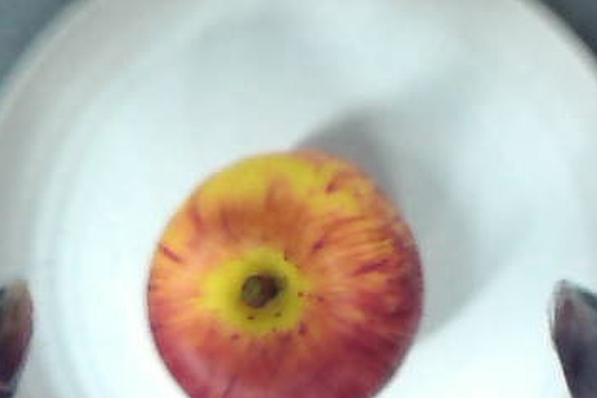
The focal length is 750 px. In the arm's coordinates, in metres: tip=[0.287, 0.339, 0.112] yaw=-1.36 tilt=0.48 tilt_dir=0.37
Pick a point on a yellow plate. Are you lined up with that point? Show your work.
Yellow plate: pixel (119, 92)
Going straight down, the gripper lands at: (307, 289)
Gap right in the picture ≈ -0.065 m
Gap up in the picture ≈ 0.057 m
Picture right, in the arm's axes = (cos(yaw), sin(yaw)) = (cos(-1.36), sin(-1.36)) = (0.209, -0.978)
Picture up, in the arm's axes = (-sin(yaw), cos(yaw)) = (0.978, 0.209)
Move = gap right * picture right + gap up * picture up = -0.065 * (0.209, -0.978) + 0.057 * (0.978, 0.209) = (0.042, 0.075) m
Target = tip + move = (0.287, 0.339) + (0.042, 0.075) = (0.329, 0.414) m
Length of the move = sqrt(0.042^2 + 0.075^2) = 0.086 m
Lined up (within 0.02 m)? 0.086 >= 0.02, so no
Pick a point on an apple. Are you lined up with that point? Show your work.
Apple: pixel (285, 291)
Going straight down, the gripper lands at: (307, 289)
Gap right in the picture ≈ -0.005 m
Gap up in the picture ≈ -0.001 m
Picture right, in the arm's axes = (cos(yaw), sin(yaw)) = (cos(-1.36), sin(-1.36)) = (0.209, -0.978)
Picture up, in the arm's axes = (-sin(yaw), cos(yaw)) = (0.978, 0.209)
Move = gap right * picture right + gap up * picture up = -0.005 * (0.209, -0.978) + (-0.001) * (0.978, 0.209) = (-0.002, 0.005) m
Target = tip + move = (0.287, 0.339) + (-0.002, 0.005) = (0.285, 0.344) m
Length of the move = sqrt((-0.002)^2 + 0.005^2) = 0.005 m
Lined up (within 0.02 m)? 0.005 < 0.02, so yes
